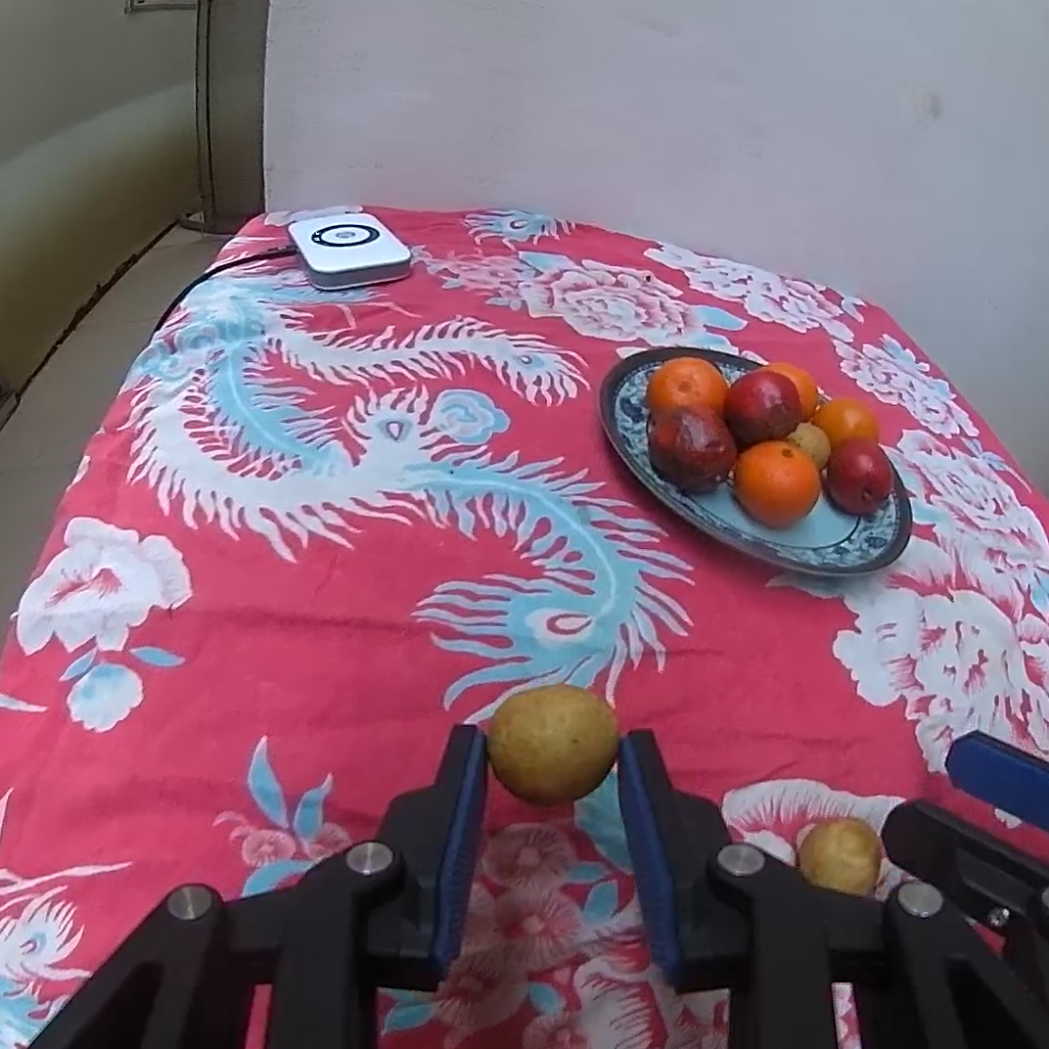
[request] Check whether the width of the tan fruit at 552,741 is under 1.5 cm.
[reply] Nope
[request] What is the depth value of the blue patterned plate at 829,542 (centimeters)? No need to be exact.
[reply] Approximately 22 cm
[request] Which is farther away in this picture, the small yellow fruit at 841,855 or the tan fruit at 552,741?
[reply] The small yellow fruit
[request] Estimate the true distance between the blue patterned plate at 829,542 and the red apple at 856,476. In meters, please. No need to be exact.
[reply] Approximately 0.03 m
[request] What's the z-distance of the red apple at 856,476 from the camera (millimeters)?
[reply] Approximately 220 mm
